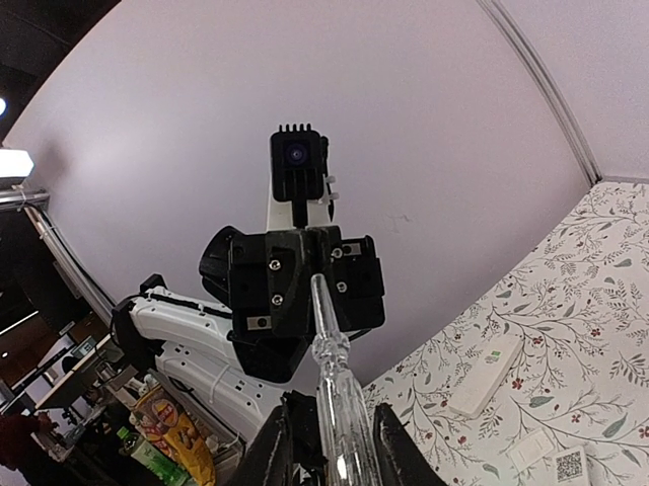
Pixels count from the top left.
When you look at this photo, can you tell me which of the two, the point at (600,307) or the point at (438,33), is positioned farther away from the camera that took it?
point at (438,33)
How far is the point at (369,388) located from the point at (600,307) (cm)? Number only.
42.6
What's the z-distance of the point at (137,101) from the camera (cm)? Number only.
56.0
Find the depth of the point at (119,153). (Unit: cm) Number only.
57.6
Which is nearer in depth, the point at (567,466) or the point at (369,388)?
point at (567,466)
